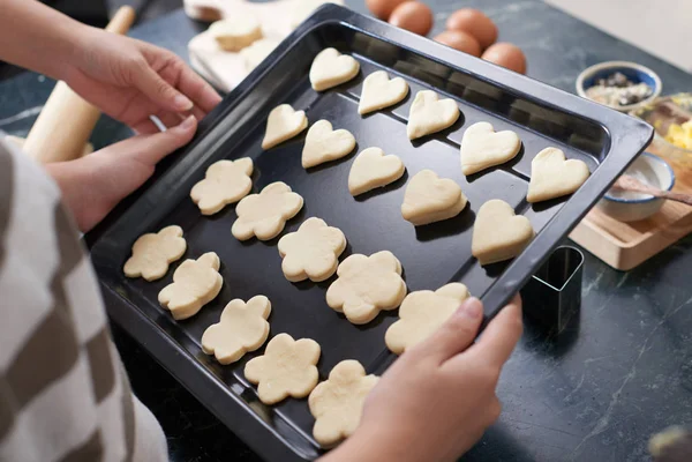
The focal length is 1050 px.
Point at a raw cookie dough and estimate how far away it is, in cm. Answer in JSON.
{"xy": [340, 402], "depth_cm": 77.3}
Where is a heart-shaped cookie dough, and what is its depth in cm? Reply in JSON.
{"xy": [499, 232], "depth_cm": 80.0}
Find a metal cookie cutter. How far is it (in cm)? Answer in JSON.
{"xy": [555, 290], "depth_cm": 84.6}
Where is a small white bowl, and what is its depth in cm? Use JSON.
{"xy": [625, 69], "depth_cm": 107.6}
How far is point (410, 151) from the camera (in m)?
0.91
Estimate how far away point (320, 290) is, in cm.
85.6
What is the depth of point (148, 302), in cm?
90.0
